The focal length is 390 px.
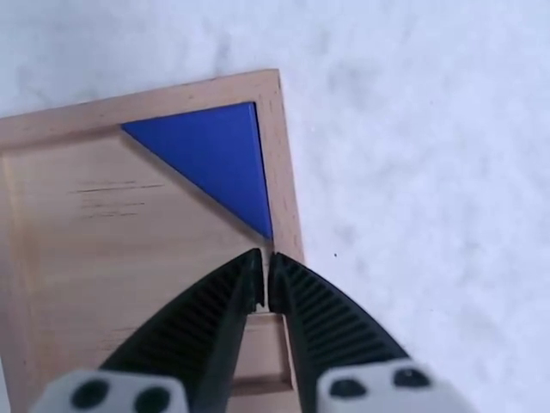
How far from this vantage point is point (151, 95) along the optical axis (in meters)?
0.135

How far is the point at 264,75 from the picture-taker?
0.430 feet

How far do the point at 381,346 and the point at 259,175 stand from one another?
6.8 cm

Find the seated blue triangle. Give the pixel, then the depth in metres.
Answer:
(216, 151), 0.133 metres

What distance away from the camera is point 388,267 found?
0.141 metres

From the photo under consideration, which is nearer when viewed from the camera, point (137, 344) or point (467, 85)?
point (137, 344)

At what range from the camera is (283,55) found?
13.9 centimetres

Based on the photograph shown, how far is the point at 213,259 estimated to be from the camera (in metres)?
0.144

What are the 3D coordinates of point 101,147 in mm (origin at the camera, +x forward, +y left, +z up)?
(144, 67, 22)

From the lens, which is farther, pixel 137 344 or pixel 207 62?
pixel 207 62

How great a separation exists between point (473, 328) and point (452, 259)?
0.085 ft

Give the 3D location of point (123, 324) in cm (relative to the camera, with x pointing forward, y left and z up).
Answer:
(14.9, 6.1, -4.5)

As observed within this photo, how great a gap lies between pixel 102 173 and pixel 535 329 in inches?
6.57

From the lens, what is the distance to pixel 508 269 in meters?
0.138

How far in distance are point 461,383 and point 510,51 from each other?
0.118 metres

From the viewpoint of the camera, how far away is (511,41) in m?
0.133

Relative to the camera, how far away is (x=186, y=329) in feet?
0.303

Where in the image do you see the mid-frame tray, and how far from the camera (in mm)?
(104, 250), 147 mm
